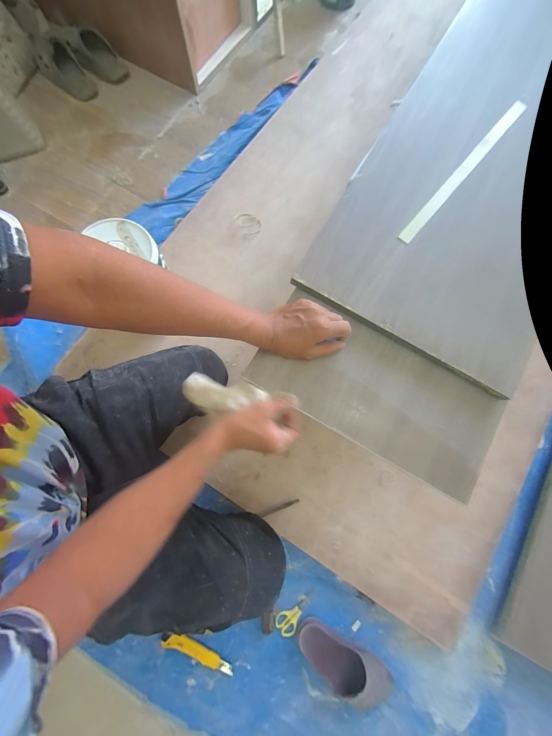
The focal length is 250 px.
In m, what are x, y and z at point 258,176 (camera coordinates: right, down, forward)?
(-0.059, -0.628, 0.816)

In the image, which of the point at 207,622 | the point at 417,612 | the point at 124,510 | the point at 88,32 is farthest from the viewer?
the point at 88,32

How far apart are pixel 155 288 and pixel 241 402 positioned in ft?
0.650

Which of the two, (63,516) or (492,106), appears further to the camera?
(492,106)

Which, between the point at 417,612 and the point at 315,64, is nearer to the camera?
the point at 417,612

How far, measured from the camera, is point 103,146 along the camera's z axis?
86.2 cm

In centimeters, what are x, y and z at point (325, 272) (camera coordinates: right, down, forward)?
(8.4, -16.0, 42.0)

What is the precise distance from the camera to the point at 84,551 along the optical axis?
261 mm

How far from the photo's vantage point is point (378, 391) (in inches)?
16.03

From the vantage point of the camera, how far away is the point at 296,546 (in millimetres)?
612

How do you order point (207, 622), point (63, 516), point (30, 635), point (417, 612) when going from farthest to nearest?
point (417, 612)
point (207, 622)
point (63, 516)
point (30, 635)

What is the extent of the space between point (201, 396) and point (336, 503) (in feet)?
1.496

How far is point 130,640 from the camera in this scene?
586 millimetres

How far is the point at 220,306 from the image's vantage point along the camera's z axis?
12.18 inches

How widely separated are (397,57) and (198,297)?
1.354 m

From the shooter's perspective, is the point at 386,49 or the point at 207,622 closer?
the point at 207,622

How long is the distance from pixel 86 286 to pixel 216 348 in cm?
49.8

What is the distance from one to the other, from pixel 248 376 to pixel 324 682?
75.9 cm

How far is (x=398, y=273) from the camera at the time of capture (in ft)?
1.401

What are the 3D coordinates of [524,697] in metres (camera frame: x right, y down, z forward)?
(0.578, 0.768, 0.580)

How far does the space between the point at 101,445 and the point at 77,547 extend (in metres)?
0.176

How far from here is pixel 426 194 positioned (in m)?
0.448

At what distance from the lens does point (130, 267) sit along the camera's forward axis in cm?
23.0
